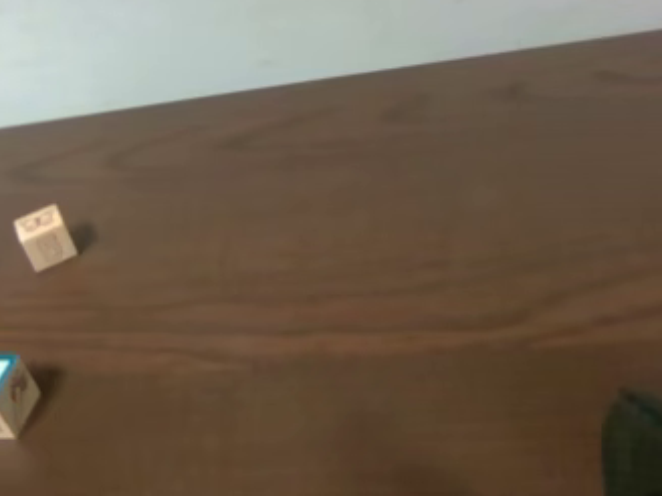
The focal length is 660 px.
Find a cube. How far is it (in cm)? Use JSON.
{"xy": [47, 244], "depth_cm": 44.0}
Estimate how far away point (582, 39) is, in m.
0.59
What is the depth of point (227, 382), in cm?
33.2
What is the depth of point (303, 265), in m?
0.40
